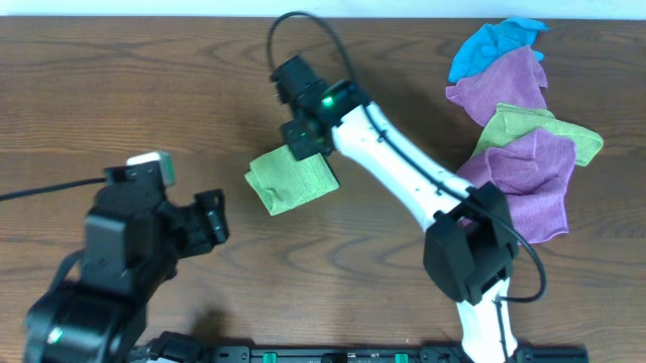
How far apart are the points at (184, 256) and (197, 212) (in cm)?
6.5
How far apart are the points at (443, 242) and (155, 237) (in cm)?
28.0
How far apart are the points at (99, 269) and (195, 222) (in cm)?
13.1
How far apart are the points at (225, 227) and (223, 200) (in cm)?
6.0
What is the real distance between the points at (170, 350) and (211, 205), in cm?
27.5
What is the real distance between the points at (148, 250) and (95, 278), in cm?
5.1
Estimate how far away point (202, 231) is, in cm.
52.9
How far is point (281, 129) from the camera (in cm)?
74.8
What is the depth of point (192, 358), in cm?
67.4
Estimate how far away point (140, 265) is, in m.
0.44
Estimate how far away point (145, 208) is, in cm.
41.0
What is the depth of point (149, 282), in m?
0.45
